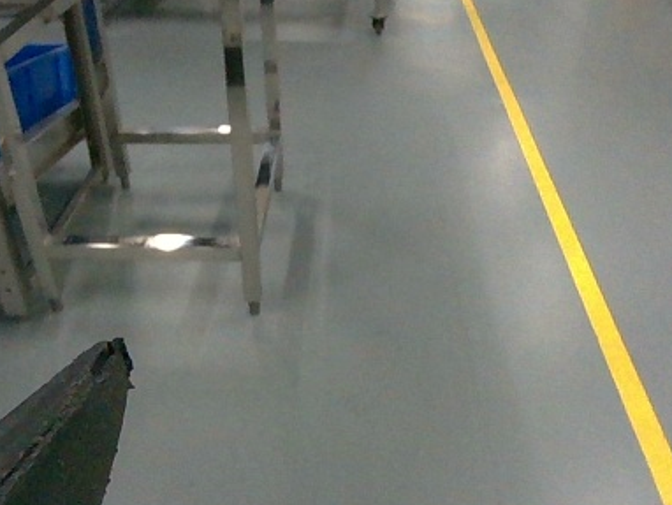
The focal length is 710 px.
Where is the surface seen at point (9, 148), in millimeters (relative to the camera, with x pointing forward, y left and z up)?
(1405, 652, 209)

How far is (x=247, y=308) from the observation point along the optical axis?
65.54 inches

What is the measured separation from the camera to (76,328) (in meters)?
1.606

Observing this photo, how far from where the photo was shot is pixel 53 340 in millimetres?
1573

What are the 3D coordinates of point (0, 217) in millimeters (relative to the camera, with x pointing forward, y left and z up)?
(1463, 693, 74)

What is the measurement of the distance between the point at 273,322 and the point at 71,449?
1549 millimetres

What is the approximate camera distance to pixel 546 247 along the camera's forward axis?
1868mm

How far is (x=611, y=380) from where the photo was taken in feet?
4.816

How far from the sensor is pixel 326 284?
1.735m

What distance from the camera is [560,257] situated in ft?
6.001

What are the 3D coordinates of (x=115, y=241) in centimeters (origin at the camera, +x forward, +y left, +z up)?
(155.7, 48.4, 2.5)

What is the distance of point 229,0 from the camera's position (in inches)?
47.52

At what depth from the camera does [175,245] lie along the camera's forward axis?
1.543 m
